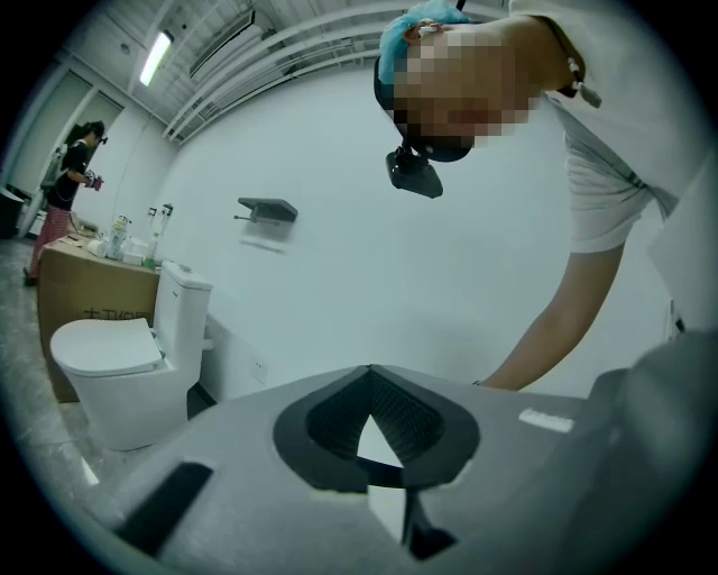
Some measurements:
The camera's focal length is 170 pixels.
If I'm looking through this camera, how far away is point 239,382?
23.3in
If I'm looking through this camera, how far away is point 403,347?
18.7in
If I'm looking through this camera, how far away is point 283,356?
22.0in
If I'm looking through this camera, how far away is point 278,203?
22.0in
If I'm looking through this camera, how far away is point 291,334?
22.2in
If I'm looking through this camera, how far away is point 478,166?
19.6in
